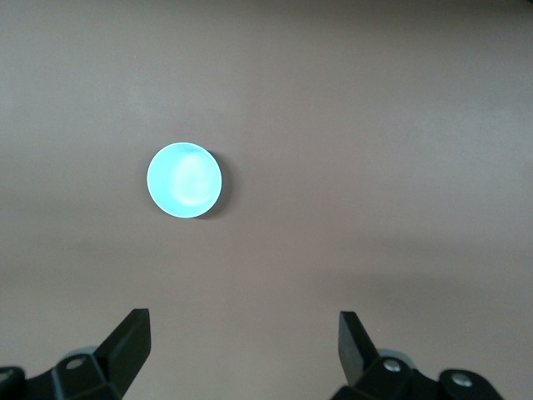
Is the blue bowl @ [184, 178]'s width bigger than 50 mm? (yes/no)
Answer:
Yes.
